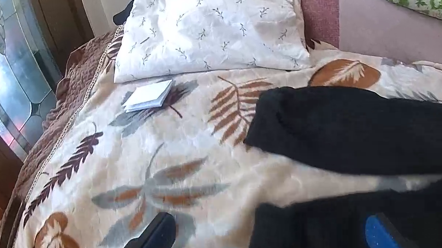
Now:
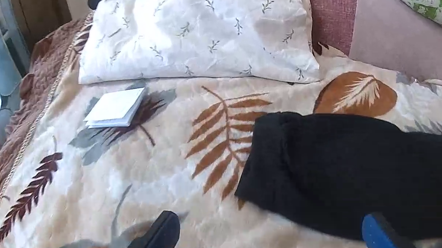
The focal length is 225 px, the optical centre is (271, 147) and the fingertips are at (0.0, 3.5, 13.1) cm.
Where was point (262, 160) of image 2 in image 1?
[263, 117]
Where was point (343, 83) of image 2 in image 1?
[332, 68]
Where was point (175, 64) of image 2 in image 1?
[196, 60]
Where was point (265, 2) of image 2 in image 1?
[262, 9]
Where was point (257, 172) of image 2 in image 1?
[259, 127]
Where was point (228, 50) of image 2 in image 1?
[236, 48]
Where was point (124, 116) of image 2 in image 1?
[157, 98]
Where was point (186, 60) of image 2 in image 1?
[204, 57]
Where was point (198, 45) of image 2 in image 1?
[213, 45]
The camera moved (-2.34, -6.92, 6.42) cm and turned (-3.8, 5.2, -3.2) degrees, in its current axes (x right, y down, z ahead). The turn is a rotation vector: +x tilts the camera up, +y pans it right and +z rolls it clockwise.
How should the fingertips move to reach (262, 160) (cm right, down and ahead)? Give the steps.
Match in image 1: (263, 117)
Lens distortion: small
With the camera's turn undone = (263, 117) rotated by (3.8, -5.2, 3.2) degrees = (244, 100)
Parallax in y = 100 - 160 = -60 px
Pixels from centre = 100 - 147 = -47 px
Depth = (focal length × move down - pixels from centre × move ahead) / parallax = (225 × (-6.92) - (-47) × 6.42) / (-60) = (-1557 - (-301.74)) / (-60) = -1255.26 / (-60) = 20.9 cm
Right of the camera = (x - centre x) × depth / focal length = (262 - 271) × 20.9 / 225 = -0.8 cm
Down from the camera = (y - centre y) × depth / focal length = (160 - 147) × 20.9 / 225 = 1.2 cm
From the fingertips = (right, down, depth) - fingertips = (-0.8, 1.2, 20.9) - (0.0, 3.5, 13.1) = (-0.8, -2.3, 7.8) cm
Between the fingers? no
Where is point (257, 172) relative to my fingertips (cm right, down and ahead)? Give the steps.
Match in image 1: (259, 127)
Lens distortion: small
With the camera's turn undone = (259, 127) rotated by (3.8, -5.2, 3.2) degrees = (240, 110)
Parallax in y = 110 - 172 = -62 px
Pixels from centre = 110 - 147 = -37 px
Depth = (focal length × move down - pixels from centre × move ahead) / parallax = (225 × (-6.92) - (-37) × 6.42) / (-62) = (-1557 - (-237.54)) / (-62) = -1319.46 / (-62) = 21.3 cm
Right of the camera = (x - centre x) × depth / focal length = (257 - 271) × 21.3 / 225 = -1.3 cm
Down from the camera = (y - centre y) × depth / focal length = (172 - 147) × 21.3 / 225 = 2.4 cm
From the fingertips = (right, down, depth) - fingertips = (-1.3, 2.4, 21.3) - (0.0, 3.5, 13.1) = (-1.3, -1.1, 8.2) cm
Between the fingers? no
